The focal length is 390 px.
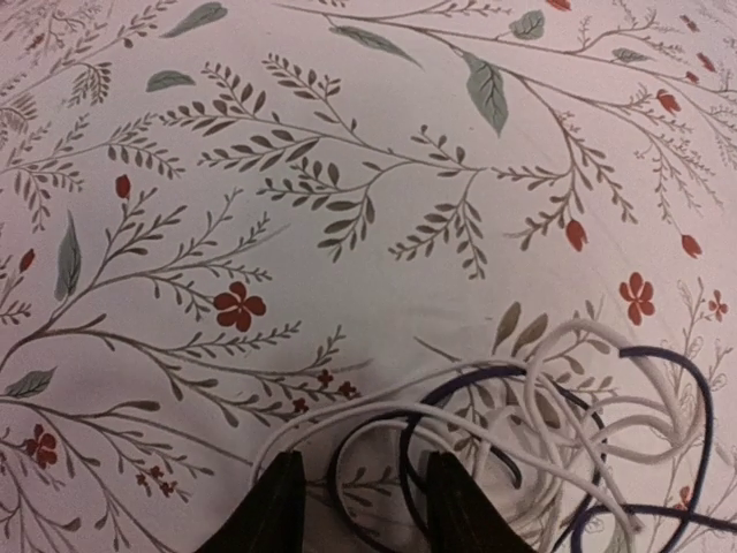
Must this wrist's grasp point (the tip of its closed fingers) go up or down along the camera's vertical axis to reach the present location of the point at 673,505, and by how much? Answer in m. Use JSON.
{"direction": "down", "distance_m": 0.030}

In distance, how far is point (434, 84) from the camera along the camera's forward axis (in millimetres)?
130

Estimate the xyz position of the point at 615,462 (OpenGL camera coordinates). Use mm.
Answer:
(79, -60, -96)

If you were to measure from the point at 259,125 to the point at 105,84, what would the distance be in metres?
0.084

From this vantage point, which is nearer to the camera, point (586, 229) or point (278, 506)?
point (278, 506)

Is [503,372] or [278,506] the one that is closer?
[278,506]

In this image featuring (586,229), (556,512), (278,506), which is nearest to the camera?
(278,506)

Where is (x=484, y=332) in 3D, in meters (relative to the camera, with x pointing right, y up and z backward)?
(0.034, -0.017, -0.107)

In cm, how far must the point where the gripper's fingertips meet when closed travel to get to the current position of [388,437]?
1.1

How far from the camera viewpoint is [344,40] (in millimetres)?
136

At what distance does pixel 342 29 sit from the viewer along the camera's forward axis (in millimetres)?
138

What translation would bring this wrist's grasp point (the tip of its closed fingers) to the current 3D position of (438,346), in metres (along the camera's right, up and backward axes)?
(0.020, 0.031, -0.013)

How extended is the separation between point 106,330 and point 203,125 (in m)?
0.077

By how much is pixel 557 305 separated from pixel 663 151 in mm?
92

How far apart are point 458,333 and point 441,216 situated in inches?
1.40

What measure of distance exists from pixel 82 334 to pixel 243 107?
0.096 m

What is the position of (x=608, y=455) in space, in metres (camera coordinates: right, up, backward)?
(0.076, -0.058, -0.097)

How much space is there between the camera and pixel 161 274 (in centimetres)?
11.0

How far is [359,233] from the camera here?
11.5cm

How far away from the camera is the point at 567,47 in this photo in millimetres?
139

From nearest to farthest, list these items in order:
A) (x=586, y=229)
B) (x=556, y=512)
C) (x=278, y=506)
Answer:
(x=278, y=506) < (x=556, y=512) < (x=586, y=229)

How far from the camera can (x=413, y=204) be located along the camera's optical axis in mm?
117

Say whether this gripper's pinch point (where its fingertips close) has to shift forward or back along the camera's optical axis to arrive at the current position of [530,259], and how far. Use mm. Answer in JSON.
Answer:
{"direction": "forward", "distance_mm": 20}

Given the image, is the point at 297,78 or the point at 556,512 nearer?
the point at 556,512

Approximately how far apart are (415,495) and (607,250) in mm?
98

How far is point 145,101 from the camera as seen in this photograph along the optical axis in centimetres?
12.8

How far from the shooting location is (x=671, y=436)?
3.85 inches
